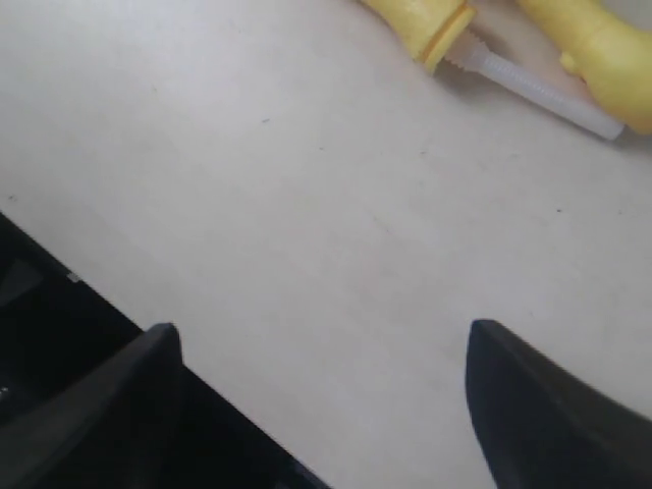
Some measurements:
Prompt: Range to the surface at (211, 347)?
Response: About 32.5 cm from the camera.

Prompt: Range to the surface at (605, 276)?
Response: About 27.3 cm from the camera.

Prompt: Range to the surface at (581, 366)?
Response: About 27.8 cm from the camera.

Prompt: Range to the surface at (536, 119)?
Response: About 27.8 cm from the camera.

